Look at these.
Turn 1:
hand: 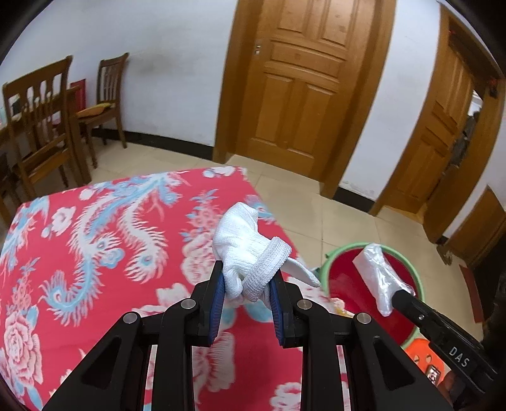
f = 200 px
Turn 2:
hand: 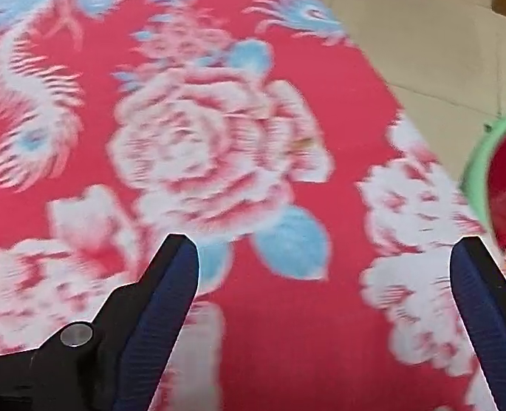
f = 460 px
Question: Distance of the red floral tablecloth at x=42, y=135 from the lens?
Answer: 242 millimetres.

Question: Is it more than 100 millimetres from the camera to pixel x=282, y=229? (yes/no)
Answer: Yes.

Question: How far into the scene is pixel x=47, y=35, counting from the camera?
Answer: 288 millimetres.

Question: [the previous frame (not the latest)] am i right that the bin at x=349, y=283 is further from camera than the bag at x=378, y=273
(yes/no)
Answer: Yes.

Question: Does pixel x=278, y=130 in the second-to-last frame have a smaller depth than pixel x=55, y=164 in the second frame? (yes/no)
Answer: No.

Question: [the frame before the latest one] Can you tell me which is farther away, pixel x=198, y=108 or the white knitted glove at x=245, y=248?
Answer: Pixel x=198, y=108.

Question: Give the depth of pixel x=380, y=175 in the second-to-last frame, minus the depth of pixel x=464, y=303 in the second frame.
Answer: 1068 millimetres.

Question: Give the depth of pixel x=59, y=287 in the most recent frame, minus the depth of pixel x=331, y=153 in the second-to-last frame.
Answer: -1172 millimetres.

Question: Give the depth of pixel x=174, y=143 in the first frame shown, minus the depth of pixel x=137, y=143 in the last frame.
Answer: 1260 millimetres.

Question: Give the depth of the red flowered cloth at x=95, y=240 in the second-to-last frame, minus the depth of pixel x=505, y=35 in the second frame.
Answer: -899 millimetres.

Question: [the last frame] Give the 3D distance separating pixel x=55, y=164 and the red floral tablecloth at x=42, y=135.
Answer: 24 millimetres.

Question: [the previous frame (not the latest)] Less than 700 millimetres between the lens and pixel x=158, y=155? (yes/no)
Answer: No.

